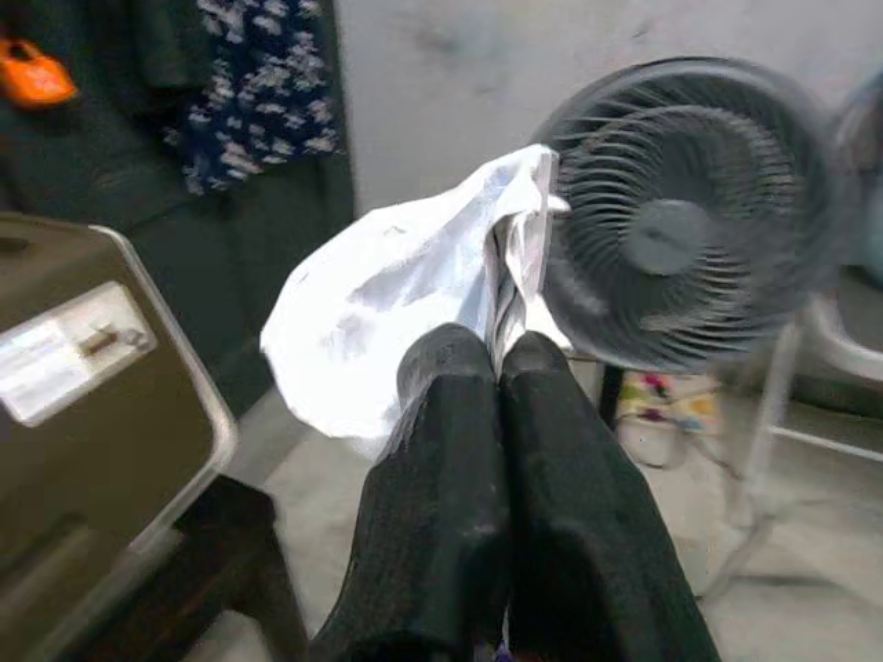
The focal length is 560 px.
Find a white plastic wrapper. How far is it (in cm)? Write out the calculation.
Location: (455, 255)
Edge pixels: (278, 386), (547, 233)
Apparent size = √((547 - 278)² + (386 - 233)²) = 309 px
Physical size ≈ 6.3 cm
Distance = focal length × physical size / apparent size = 560 × 6.3 / 309 = 11.4 cm
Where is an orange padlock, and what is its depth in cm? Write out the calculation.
Location: (35, 79)
Edge pixels: (38, 50), (38, 106)
Apparent size = 106 - 50 = 56 px
Physical size ≈ 7.1 cm
Distance = focal length × physical size / apparent size = 560 × 7.1 / 56 = 71.0 cm
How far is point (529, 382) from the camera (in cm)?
7.9
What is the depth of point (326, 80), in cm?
109.6
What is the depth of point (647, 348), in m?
0.49
